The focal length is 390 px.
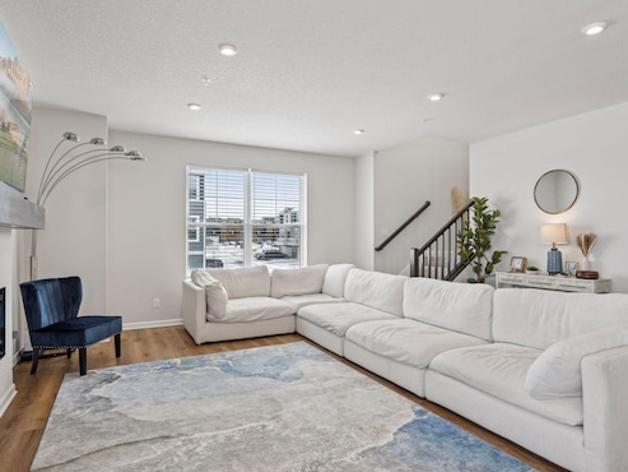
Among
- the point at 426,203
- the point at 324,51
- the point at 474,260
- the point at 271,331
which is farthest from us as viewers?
the point at 426,203

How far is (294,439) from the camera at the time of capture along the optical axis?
2284 millimetres

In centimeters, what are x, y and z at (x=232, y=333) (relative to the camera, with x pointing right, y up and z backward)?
(-94, -113, -449)

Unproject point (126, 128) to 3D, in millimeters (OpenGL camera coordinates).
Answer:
(-2352, 1350, -4920)

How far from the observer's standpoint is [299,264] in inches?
249

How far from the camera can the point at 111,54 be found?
9.66 ft

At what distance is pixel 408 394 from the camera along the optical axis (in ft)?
9.68

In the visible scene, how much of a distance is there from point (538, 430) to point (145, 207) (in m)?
4.86

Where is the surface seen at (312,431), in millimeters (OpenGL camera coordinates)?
(-7, -1204, -2371)

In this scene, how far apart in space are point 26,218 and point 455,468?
3.05 m

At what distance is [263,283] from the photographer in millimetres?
5294

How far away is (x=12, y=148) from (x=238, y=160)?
11.7ft

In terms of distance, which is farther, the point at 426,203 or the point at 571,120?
the point at 426,203

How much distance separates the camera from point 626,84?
343 cm

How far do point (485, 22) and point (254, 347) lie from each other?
11.8 ft

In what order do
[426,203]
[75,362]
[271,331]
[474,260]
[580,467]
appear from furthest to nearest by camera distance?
1. [426,203]
2. [474,260]
3. [271,331]
4. [75,362]
5. [580,467]

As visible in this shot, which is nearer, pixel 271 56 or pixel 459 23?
pixel 459 23

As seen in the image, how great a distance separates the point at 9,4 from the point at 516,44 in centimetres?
328

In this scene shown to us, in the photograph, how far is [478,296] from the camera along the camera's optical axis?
3.21 metres

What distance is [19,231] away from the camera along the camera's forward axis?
407 centimetres

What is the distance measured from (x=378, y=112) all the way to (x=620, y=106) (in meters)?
2.44

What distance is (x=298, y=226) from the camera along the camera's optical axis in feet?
20.6

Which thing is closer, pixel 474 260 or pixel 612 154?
pixel 612 154
